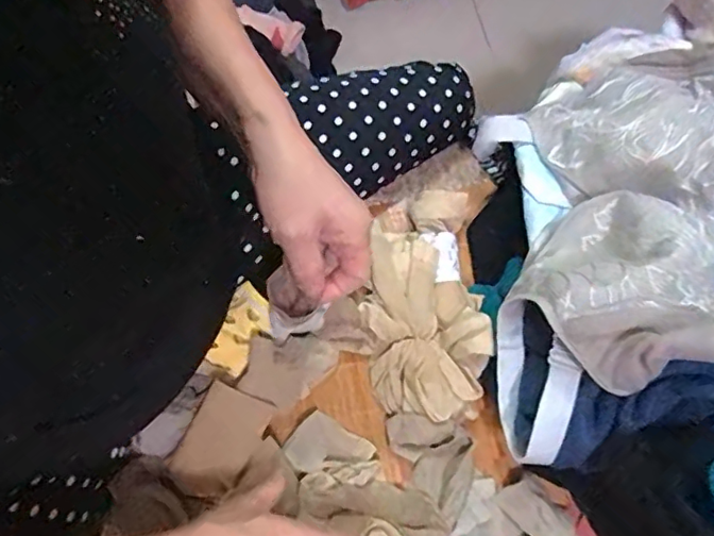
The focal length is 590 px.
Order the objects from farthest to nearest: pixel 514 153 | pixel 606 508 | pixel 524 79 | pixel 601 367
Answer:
1. pixel 524 79
2. pixel 514 153
3. pixel 606 508
4. pixel 601 367

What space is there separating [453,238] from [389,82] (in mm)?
174

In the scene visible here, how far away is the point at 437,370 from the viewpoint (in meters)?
0.567

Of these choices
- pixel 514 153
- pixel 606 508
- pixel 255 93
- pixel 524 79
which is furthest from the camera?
pixel 524 79

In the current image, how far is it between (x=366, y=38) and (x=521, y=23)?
0.370 m

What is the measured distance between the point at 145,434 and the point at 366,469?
206 mm

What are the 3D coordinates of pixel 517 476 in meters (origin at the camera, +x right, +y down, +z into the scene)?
(0.154, 0.201, 0.580)

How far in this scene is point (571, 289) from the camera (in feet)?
1.614

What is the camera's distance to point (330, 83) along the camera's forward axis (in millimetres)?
591

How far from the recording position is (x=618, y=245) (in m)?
0.514

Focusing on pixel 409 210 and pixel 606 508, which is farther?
pixel 409 210

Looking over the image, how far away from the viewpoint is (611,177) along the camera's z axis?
540 millimetres

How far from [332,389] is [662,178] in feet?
1.173

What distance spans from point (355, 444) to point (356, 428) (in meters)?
0.019

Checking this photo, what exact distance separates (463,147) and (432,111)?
0.080m

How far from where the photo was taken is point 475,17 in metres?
1.322

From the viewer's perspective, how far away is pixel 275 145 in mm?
375

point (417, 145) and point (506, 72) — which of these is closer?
point (417, 145)

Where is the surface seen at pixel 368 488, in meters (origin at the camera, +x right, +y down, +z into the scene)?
(0.010, 0.209, 0.561)

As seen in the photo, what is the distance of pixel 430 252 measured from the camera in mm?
602

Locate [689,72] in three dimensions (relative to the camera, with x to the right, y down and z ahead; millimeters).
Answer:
(298, -176, 553)

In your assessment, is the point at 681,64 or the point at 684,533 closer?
the point at 684,533

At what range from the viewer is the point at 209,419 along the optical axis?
1.726 ft
